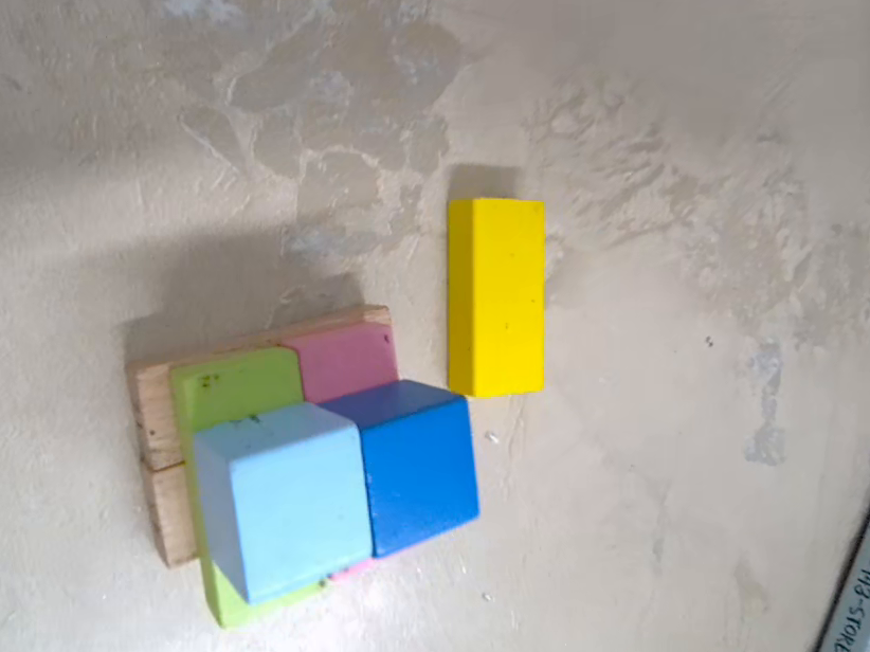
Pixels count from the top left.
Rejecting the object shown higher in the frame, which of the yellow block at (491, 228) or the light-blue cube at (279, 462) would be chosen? The light-blue cube.
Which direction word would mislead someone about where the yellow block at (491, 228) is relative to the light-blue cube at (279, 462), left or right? Left.
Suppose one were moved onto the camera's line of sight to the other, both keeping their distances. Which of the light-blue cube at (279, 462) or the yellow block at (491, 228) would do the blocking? The light-blue cube.
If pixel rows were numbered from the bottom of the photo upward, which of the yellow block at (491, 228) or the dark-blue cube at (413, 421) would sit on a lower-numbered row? The dark-blue cube.
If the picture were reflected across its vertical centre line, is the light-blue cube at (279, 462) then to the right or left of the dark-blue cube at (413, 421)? Right.
